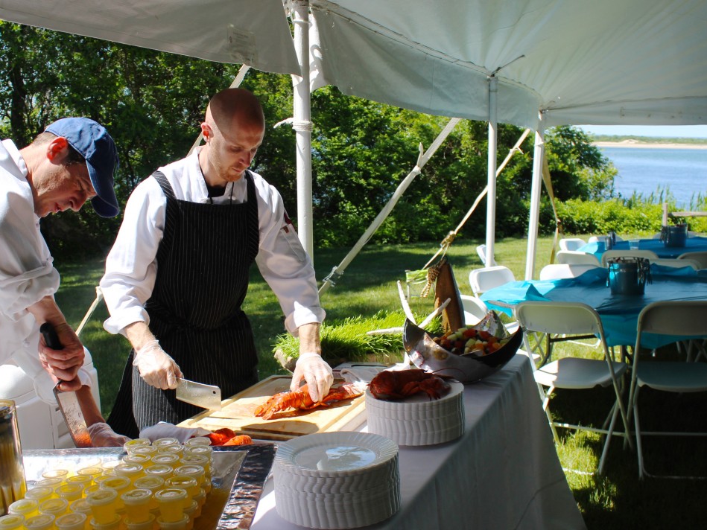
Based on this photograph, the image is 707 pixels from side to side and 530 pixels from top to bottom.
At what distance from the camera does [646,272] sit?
3.59 metres

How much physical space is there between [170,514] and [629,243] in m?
6.17

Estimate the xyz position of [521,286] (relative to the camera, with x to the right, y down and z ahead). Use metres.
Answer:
(0.99, 0.13, 3.82)

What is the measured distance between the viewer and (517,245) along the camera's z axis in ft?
44.6

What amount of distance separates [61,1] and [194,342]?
108 centimetres

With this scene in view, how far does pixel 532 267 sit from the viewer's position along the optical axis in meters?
6.70

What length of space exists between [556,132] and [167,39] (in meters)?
16.4

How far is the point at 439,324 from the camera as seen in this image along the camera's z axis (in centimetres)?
363

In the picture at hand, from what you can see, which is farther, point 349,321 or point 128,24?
point 349,321

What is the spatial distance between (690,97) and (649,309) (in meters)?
4.32

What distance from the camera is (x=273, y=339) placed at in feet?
22.2

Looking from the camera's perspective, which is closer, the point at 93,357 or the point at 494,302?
the point at 494,302

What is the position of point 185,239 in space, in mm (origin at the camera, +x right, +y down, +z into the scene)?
(-537, -82, 2095)

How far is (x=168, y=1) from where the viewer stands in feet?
6.91

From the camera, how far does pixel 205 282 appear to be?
2127mm

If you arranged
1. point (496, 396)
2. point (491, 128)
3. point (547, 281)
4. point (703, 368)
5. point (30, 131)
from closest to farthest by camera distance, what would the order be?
point (496, 396) < point (703, 368) < point (547, 281) < point (491, 128) < point (30, 131)

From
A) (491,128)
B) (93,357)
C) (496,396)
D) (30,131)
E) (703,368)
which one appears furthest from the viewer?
(30,131)

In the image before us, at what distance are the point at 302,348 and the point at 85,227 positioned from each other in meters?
9.20

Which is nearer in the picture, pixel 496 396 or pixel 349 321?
pixel 496 396

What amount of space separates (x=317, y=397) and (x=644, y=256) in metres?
4.38

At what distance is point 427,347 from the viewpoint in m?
1.94

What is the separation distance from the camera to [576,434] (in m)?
3.84

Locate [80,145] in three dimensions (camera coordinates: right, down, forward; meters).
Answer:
(-0.63, -0.28, 1.51)
